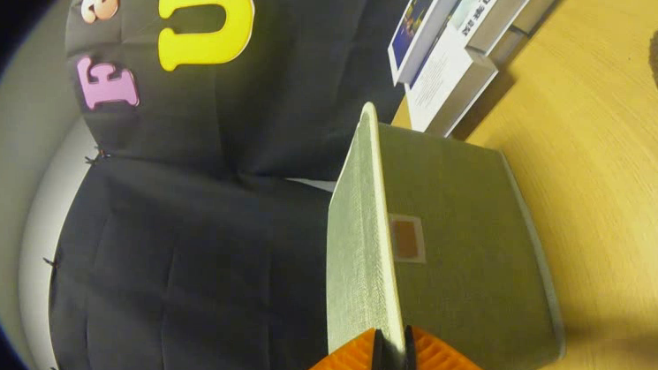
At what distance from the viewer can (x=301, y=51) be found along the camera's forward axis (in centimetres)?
71.7

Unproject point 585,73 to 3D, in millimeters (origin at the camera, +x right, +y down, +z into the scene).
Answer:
(223, -133, 171)

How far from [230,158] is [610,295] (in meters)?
1.19

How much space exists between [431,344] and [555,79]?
301mm

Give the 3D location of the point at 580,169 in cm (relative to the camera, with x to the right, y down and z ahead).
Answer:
(21.4, -2.4, 18.2)

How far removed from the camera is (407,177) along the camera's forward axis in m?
0.22

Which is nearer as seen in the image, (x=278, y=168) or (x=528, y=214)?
(x=528, y=214)

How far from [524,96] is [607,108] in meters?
0.12

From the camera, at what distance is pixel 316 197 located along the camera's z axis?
1.15m

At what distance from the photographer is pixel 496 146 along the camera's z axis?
1.045 feet

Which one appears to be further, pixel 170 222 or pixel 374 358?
pixel 170 222

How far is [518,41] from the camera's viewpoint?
25.2 cm

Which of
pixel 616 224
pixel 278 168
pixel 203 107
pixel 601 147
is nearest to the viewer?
pixel 616 224

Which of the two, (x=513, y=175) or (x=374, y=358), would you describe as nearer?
(x=374, y=358)

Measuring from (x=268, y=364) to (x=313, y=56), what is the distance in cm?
102.0

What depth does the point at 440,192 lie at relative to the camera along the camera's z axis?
0.726 feet

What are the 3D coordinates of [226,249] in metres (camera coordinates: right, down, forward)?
(-0.366, 0.242, 0.948)

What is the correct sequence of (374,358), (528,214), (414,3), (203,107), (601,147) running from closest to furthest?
(374,358), (601,147), (528,214), (414,3), (203,107)

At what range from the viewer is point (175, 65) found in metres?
0.75

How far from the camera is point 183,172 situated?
3.664ft

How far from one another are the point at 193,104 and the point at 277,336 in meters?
0.90

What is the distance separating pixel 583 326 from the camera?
142 mm

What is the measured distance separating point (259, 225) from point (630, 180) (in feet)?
3.40
